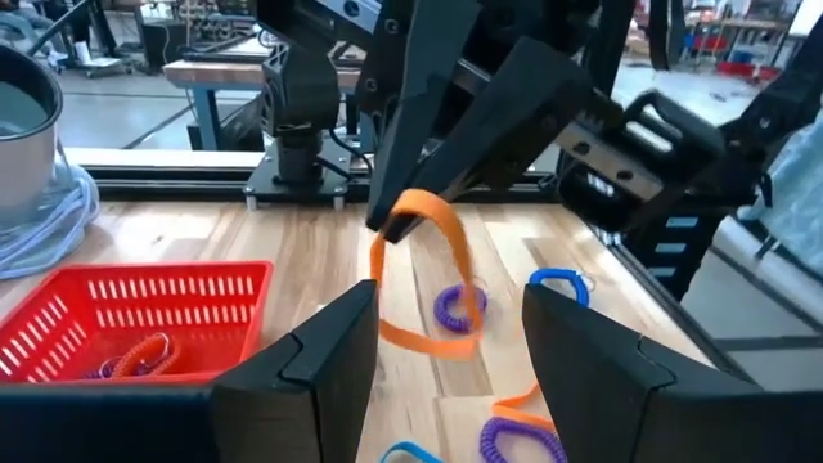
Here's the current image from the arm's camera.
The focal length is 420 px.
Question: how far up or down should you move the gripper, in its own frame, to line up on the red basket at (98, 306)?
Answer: You'd move 0.102 m down.

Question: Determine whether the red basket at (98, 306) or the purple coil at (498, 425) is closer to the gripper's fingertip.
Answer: The closer one is the purple coil.

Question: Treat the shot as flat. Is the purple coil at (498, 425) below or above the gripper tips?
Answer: In the shot, the purple coil at (498, 425) is below the gripper tips.

